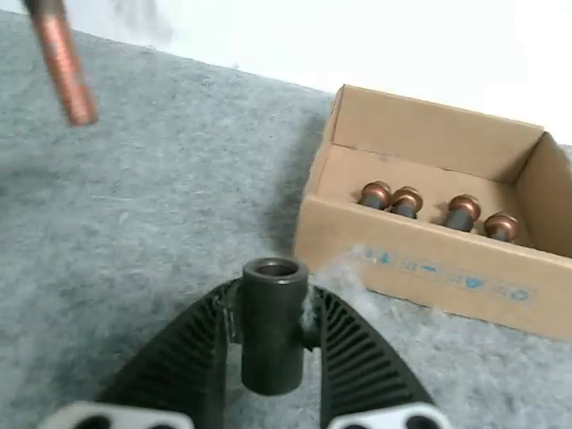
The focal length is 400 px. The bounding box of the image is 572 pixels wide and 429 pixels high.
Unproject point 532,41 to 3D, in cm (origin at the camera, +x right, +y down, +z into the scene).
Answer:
(20.0, -14.7, 34.1)

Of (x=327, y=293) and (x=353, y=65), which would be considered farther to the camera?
(x=353, y=65)

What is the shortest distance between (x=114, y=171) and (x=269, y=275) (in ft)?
0.644

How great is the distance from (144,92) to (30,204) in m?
0.159

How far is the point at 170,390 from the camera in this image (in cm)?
8.1

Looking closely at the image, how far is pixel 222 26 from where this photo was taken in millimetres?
410

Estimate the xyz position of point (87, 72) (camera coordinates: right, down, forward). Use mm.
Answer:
(-191, -130, 370)

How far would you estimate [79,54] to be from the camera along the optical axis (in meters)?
0.398

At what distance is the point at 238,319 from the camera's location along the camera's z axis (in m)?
0.109

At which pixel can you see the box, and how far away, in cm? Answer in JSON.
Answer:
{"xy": [429, 259], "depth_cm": 19.4}

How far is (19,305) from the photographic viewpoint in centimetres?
18.6

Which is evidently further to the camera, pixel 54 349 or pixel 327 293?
pixel 54 349

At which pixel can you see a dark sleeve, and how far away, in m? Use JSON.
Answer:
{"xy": [270, 326], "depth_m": 0.105}

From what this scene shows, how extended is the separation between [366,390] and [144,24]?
0.460 m

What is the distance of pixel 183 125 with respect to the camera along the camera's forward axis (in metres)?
0.324

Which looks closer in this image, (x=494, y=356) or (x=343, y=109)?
(x=494, y=356)

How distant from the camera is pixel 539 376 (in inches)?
7.59

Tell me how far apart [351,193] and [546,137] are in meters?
0.144

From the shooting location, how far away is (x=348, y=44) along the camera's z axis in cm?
38.5
